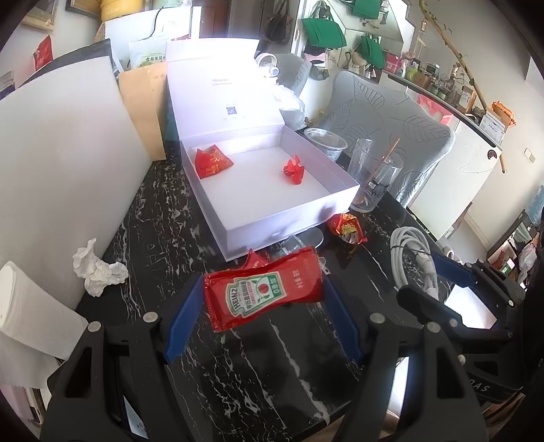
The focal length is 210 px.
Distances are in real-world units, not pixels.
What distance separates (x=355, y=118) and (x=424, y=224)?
1.427 m

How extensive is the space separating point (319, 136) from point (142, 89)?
391 millimetres

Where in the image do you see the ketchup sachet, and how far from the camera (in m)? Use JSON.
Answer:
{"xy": [264, 294], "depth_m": 0.110}

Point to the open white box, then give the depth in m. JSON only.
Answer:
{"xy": [292, 211], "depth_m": 0.248}

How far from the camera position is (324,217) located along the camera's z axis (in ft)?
1.019

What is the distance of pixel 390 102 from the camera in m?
0.496

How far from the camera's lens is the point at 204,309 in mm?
207

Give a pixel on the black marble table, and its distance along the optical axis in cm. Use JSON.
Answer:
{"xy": [156, 218], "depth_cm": 28.3}

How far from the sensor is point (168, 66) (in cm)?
33.0

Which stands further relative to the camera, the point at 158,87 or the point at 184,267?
the point at 158,87

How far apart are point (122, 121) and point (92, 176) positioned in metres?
0.130

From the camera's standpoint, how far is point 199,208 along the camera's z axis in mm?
306

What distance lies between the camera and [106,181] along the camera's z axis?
23.3cm

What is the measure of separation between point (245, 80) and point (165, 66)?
0.598 feet

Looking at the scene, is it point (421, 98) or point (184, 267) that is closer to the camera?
point (184, 267)

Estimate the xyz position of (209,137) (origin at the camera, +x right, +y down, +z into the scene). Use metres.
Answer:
(-0.102, -0.149, 0.356)

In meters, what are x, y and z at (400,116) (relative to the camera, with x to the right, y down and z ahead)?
(0.406, -0.308, 0.476)

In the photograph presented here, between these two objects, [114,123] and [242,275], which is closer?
[242,275]

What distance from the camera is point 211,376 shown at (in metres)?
0.159

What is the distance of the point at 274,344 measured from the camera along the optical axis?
0.627ft
